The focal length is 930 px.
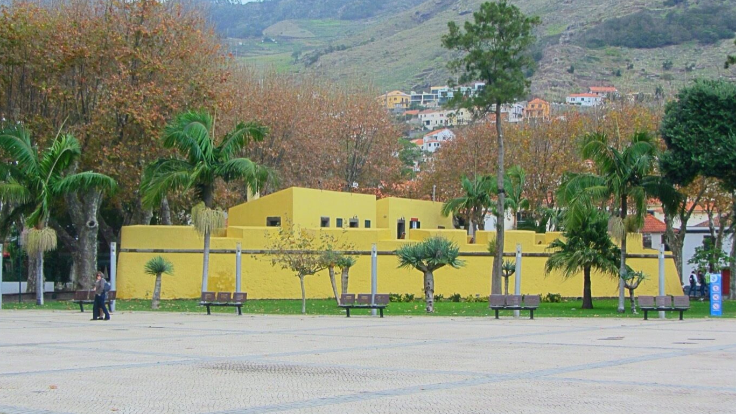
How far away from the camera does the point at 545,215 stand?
47.4 m

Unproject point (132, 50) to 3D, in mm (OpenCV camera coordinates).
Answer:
(-8874, -5887, 35188)

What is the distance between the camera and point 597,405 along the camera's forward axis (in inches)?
402

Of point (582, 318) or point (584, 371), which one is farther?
point (582, 318)

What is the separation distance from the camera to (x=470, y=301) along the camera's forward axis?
40514mm

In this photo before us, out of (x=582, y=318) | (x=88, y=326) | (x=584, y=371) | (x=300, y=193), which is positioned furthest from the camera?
(x=300, y=193)

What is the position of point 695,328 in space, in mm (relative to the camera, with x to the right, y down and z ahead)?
(8360, 3082, 23724)

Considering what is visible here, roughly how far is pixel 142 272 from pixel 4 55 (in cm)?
976

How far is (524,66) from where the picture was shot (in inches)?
1532

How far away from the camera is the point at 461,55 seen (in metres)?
41.7

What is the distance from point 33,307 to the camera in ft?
105

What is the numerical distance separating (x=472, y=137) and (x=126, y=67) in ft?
86.1

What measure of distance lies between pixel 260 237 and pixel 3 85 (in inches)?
461

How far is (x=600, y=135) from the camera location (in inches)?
1210

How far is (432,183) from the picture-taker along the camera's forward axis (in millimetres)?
58727

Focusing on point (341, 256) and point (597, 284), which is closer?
point (341, 256)

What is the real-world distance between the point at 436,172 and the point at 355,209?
14558 millimetres

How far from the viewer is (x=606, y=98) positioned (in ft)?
224

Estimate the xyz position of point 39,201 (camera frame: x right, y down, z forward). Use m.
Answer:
(-11.55, -0.20, 32.92)

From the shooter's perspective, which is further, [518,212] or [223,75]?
[518,212]

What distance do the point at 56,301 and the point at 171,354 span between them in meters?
23.3

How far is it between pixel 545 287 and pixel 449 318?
17067 mm

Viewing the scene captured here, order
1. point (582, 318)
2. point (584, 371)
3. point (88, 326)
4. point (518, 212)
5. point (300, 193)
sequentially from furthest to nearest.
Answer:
1. point (518, 212)
2. point (300, 193)
3. point (582, 318)
4. point (88, 326)
5. point (584, 371)
